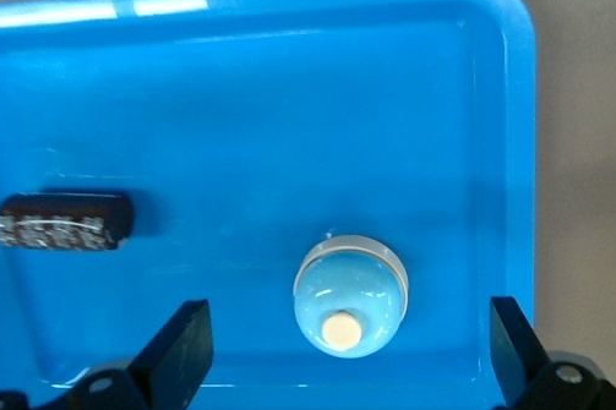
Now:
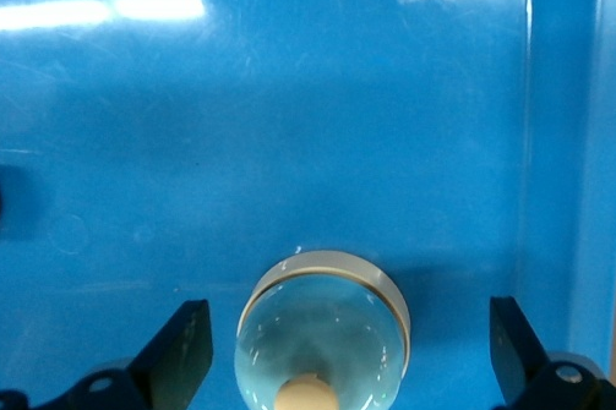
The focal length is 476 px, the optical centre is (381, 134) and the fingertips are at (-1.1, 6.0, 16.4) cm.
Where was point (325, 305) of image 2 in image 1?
[349, 270]
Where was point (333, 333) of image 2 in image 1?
[356, 287]
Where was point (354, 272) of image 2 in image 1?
[368, 248]
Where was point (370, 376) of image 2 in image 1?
[381, 314]
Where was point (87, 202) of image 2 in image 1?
[188, 210]
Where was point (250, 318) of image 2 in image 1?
[302, 281]
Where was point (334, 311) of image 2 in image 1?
[356, 274]
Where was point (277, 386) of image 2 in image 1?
[323, 322]
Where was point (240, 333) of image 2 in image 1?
[296, 291]
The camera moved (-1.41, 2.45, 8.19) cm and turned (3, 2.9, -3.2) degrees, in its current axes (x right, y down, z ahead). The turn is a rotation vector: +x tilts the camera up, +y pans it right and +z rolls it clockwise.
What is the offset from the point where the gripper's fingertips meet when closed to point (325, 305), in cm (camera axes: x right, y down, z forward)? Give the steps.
Match in image 1: (349, 270)
Lens distortion: small
Corrected for the turn = (349, 270) rotated by (-3, -2.9, 3.2) degrees = (316, 295)
Shift in y = 295 − 305 = -10 px
Pixels from centre = 295 − 134 = 161 px
Depth = (focal length × move down − pixels from centre × move ahead) ÷ shift = (476 × 2.45 − 161 × 8.19) ÷ (-10) = (1166.2 − 1318.59) ÷ (-10) = -152.39 ÷ (-10) = 15.2 cm
Right of the camera = (x − centre x) × depth ÷ focal length = (325 − 381) × 15.2 ÷ 476 = -1.8 cm
Down from the camera = (y − centre y) × depth ÷ focal length = (305 − 134) × 15.2 ÷ 476 = 5.5 cm
From the fingertips = (right, down, depth) − fingertips = (-1.8, 5.5, 15.2) − (-1.1, 6.0, 16.4) = (-0.7, -0.5, -1.2) cm
Between the fingers? yes
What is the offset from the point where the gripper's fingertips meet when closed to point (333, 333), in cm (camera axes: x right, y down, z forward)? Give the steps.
Match in image 1: (356, 287)
Lens distortion: small
Corrected for the turn = (356, 287) rotated by (-3, -2.9, 3.2) degrees = (322, 313)
Shift in y = 313 − 333 = -20 px
Pixels from centre = 313 − 134 = 179 px
Depth = (focal length × move down − pixels from centre × move ahead) ÷ shift = (476 × 2.45 − 179 × 8.19) ÷ (-20) = (1166.2 − 1466.01) ÷ (-20) = -299.81 ÷ (-20) = 15.0 cm
Right of the camera = (x − centre x) × depth ÷ focal length = (333 − 381) × 15.0 ÷ 476 = -1.5 cm
Down from the camera = (y − centre y) × depth ÷ focal length = (333 − 134) × 15.0 ÷ 476 = 6.3 cm
From the fingertips = (right, down, depth) − fingertips = (-1.5, 6.3, 15.0) − (-1.1, 6.0, 16.4) = (-0.4, 0.3, -1.4) cm
Between the fingers? yes
